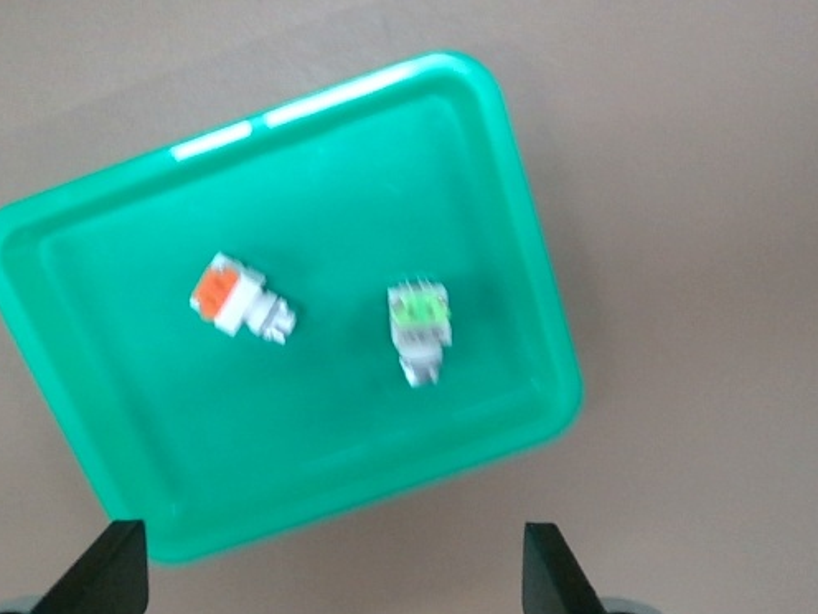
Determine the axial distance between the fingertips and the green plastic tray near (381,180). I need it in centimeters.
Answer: 26.1 centimeters
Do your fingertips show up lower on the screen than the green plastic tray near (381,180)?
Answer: yes
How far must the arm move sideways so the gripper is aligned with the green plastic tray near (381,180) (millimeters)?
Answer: right by 12 millimeters
